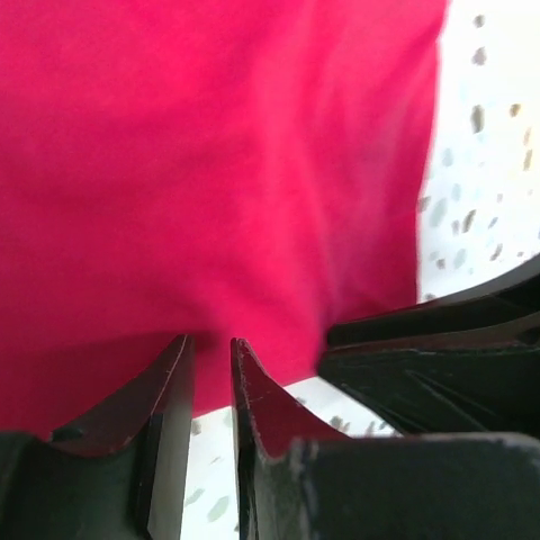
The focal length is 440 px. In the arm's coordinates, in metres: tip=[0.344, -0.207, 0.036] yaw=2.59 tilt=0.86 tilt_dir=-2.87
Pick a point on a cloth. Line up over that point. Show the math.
Cloth: pixel (167, 169)
Going straight down, the gripper lands at: (187, 332)
Error right in the image ≈ -0.007 m
Error up in the image ≈ 0.058 m
Image right, in the arm's axes = (cos(yaw), sin(yaw)) = (cos(2.59), sin(2.59)) = (-0.852, 0.524)
Image up, in the arm's axes = (-sin(yaw), cos(yaw)) = (-0.524, -0.852)
Move = error right × image right + error up × image up = -0.007 × (-0.852, 0.524) + 0.058 × (-0.524, -0.852) = (-0.024, -0.053) m
New position = tip + move = (0.344, -0.207) + (-0.024, -0.053) = (0.320, -0.260) m
Length of the move = √((-0.024)² + (-0.053)²) = 0.058 m
Lined up already (within 0.02 m)? 0.058 ≥ 0.02, so no
